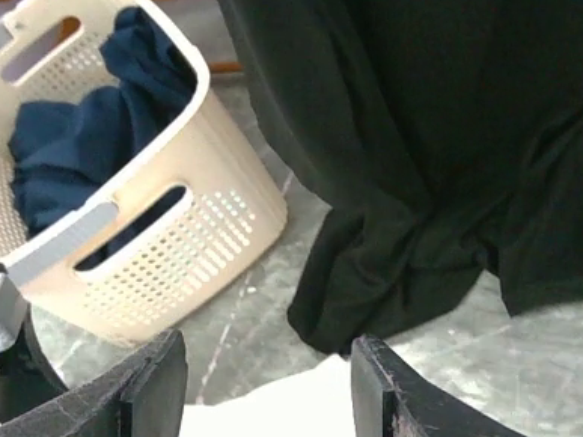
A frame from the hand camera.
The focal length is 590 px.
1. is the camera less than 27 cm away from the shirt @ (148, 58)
No
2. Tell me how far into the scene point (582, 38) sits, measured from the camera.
Around 44.0 cm
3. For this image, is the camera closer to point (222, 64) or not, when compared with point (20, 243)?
No
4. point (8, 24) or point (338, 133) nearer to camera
Point (338, 133)
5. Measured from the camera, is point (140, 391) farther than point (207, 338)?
No
